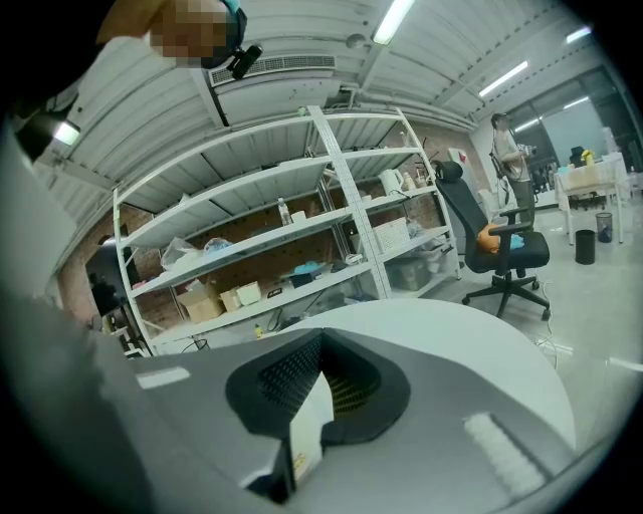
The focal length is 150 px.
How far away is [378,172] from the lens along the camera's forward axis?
5.210 feet

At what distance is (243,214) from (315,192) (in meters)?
0.774

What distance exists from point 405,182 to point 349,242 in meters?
0.816

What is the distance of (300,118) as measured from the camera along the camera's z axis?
934 mm

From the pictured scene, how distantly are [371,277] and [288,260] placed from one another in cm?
91.4

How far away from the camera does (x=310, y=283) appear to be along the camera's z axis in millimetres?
1023

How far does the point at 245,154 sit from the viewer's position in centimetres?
111.2

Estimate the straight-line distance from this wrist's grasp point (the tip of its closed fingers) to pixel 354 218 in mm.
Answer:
980

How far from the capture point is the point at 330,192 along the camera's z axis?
5.205ft

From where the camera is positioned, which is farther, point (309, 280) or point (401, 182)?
point (401, 182)

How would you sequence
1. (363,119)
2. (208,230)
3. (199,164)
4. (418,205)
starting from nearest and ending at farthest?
(199,164), (363,119), (208,230), (418,205)

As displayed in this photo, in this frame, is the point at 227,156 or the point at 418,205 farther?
the point at 418,205

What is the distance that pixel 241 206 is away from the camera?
4.136 feet

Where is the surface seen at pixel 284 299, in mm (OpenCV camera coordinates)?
(-249, 287, 939)

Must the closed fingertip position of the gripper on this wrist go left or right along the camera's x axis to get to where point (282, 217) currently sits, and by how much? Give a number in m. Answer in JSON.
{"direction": "left", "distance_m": 0.273}

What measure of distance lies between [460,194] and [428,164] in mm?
642

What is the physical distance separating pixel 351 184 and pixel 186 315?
209.3cm

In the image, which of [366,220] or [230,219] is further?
[230,219]

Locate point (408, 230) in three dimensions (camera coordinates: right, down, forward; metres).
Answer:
(0.730, -0.213, 1.205)

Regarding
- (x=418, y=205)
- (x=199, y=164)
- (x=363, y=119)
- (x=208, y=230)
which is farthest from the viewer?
(x=418, y=205)

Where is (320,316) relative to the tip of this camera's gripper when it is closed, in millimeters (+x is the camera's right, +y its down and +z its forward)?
(0, 112, 283)

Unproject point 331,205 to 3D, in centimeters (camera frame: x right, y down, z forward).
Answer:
(7.7, -52.0, 154.2)

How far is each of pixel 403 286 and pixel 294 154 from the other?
5.511 feet

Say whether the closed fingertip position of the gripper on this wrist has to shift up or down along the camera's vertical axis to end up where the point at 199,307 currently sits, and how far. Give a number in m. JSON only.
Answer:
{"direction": "down", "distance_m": 0.313}

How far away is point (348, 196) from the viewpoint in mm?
1008

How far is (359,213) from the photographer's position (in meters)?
1.021

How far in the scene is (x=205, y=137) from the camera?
3.902 feet
